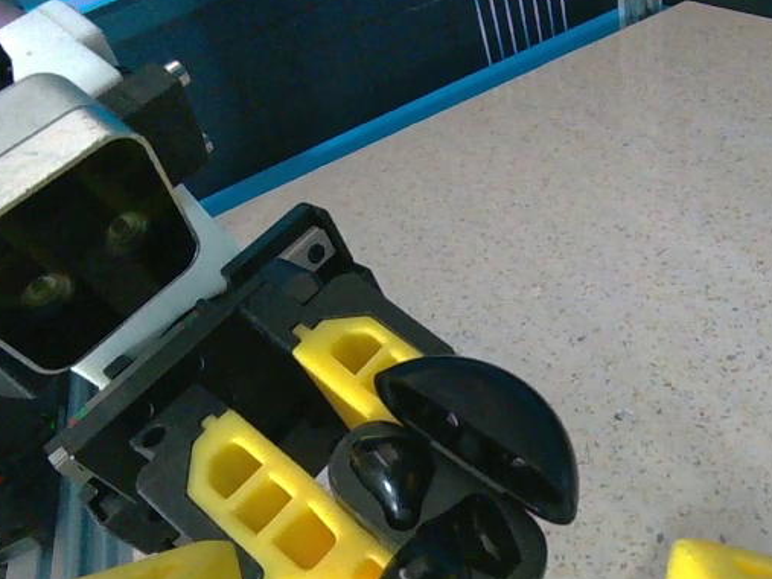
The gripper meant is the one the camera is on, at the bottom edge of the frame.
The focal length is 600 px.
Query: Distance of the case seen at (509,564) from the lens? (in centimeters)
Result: Around 10.9 cm
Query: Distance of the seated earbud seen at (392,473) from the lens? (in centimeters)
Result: Around 11.6 cm
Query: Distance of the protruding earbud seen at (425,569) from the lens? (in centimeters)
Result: Around 9.9 cm
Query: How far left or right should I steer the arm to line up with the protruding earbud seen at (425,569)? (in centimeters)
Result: Left 0.4 cm
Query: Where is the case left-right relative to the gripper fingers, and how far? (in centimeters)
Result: Right 1.1 cm
